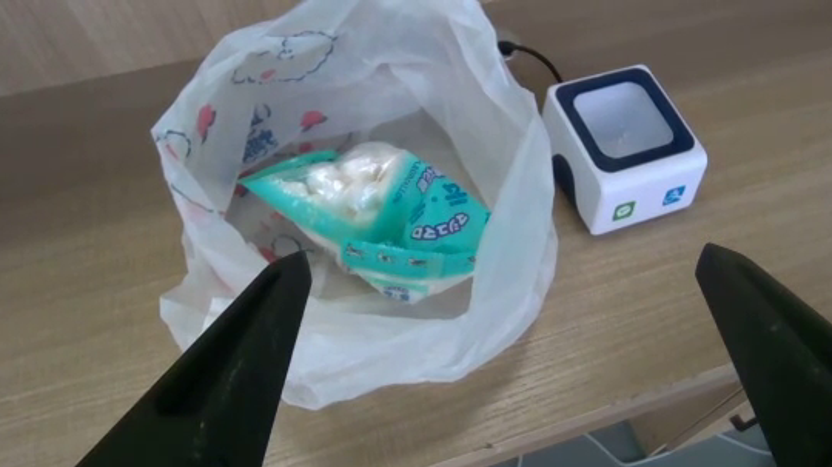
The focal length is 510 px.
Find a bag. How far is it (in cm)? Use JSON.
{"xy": [353, 71], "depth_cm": 42.5}
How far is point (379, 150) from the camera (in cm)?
36.4
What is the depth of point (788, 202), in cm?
42.3
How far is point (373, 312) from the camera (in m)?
0.329
